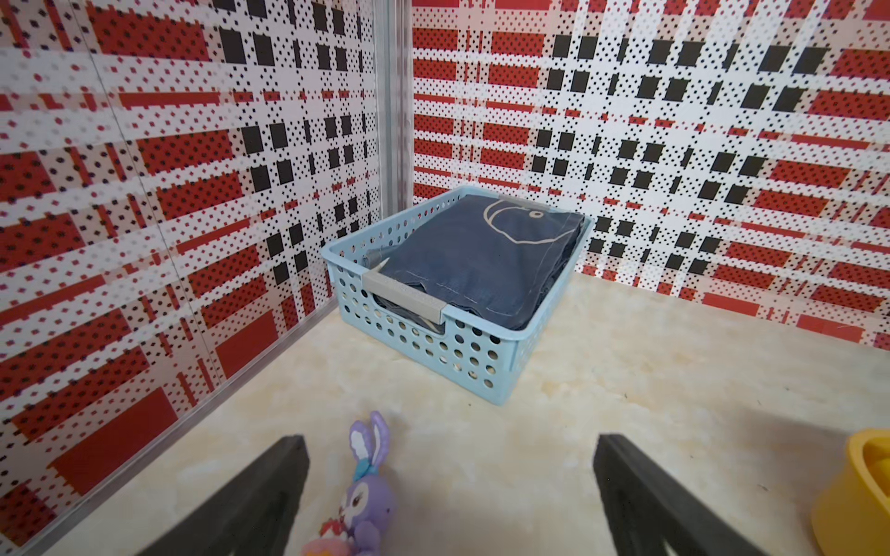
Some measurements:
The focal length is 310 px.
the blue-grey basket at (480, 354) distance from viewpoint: 243 mm
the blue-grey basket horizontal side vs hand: right
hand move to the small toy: left: 50 mm / down: 95 mm / forward: 23 mm
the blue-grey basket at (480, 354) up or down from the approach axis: down
